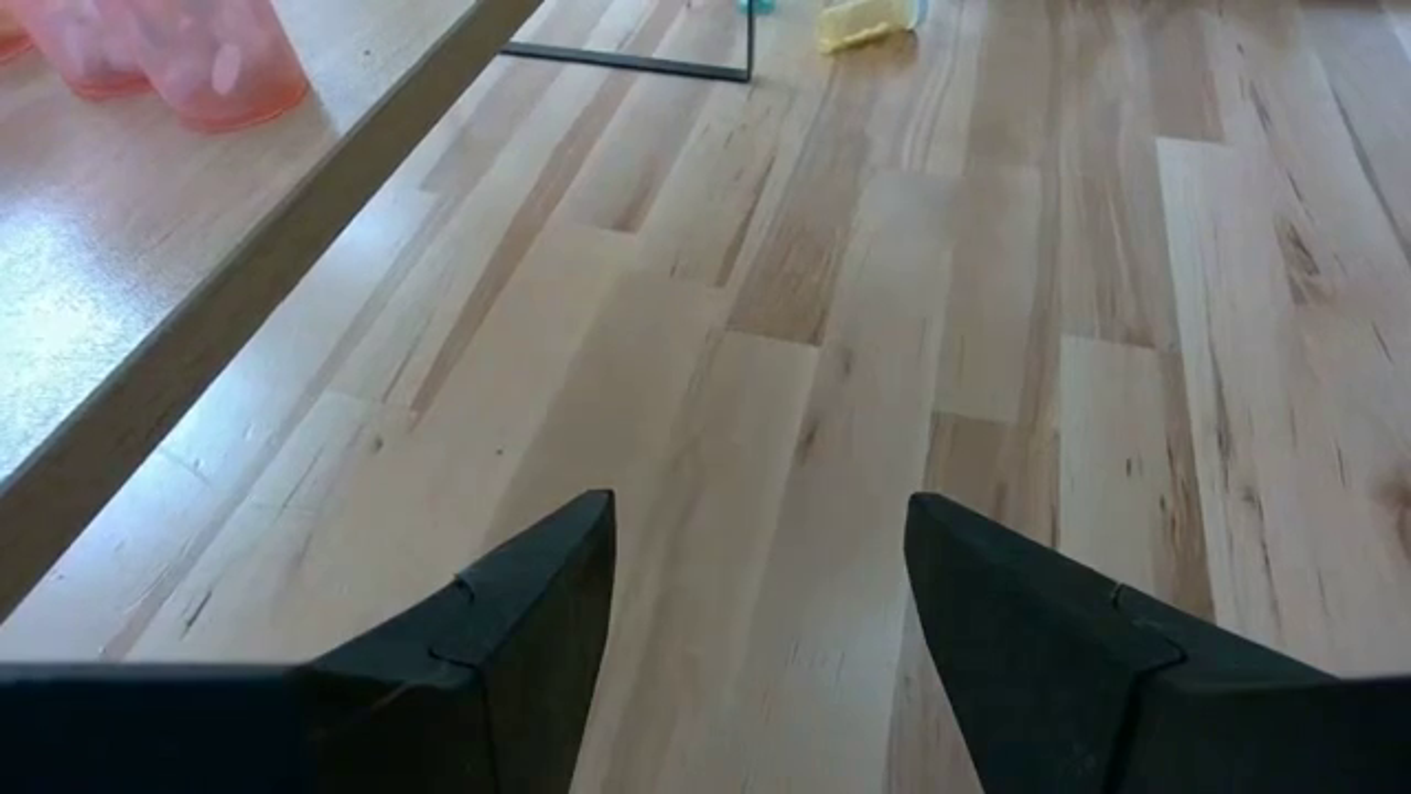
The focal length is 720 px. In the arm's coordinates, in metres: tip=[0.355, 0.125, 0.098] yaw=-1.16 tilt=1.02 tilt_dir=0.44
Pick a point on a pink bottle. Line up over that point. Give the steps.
Pink bottle: pixel (212, 47)
Going straight down, the gripper lands at: (767, 716)
Error right in the picture ≈ -0.091 m
Error up in the picture ≈ 0.068 m
Picture right, in the arm's axes = (cos(yaw), sin(yaw)) = (cos(-1.16), sin(-1.16)) = (0.399, -0.917)
Picture up, in the arm's axes = (-sin(yaw), cos(yaw)) = (0.917, 0.399)
Move = error right * picture right + error up * picture up = -0.091 * (0.399, -0.917) + 0.068 * (0.917, 0.399) = (0.026, 0.111) m
Target = tip + move = (0.355, 0.125) + (0.026, 0.111) = (0.381, 0.236) m
Distance to move = sqrt(0.026^2 + 0.111^2) = 0.114 m
Lined up to begin with (within 0.02 m)? 0.114 >= 0.02, so no
